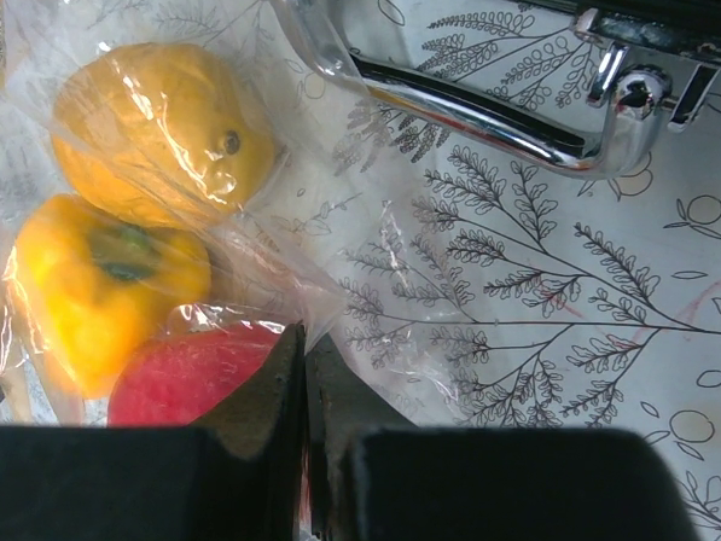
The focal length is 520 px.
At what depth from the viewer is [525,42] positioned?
14.2cm

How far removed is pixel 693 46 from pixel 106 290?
166mm

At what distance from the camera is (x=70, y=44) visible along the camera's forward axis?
0.247 m

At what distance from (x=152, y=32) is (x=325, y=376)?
186mm

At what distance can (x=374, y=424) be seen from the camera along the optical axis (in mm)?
81

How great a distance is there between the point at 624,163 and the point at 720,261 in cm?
3.5

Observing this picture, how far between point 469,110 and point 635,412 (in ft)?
0.304

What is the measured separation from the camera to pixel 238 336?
15.8 centimetres

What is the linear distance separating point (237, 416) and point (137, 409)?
0.084 meters

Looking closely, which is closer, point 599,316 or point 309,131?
point 599,316

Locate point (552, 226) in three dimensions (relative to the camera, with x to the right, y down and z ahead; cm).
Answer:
(5.2, -1.2, 14.8)

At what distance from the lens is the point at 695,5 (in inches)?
3.60

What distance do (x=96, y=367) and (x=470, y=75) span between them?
0.491ft

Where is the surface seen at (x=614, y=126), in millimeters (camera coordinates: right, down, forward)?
(52, -30, 113)

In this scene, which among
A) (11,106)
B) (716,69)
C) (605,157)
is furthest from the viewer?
(11,106)

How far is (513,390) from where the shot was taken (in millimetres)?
163

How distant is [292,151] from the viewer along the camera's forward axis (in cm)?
18.9

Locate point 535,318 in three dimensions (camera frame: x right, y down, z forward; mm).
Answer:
(50, 14, 155)

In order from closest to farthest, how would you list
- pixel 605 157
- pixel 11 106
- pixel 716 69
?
pixel 716 69 < pixel 605 157 < pixel 11 106

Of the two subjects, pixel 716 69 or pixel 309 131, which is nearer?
pixel 716 69

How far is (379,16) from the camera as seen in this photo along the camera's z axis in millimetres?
161

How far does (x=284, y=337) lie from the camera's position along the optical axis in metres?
0.132

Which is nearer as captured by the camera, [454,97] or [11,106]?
[454,97]
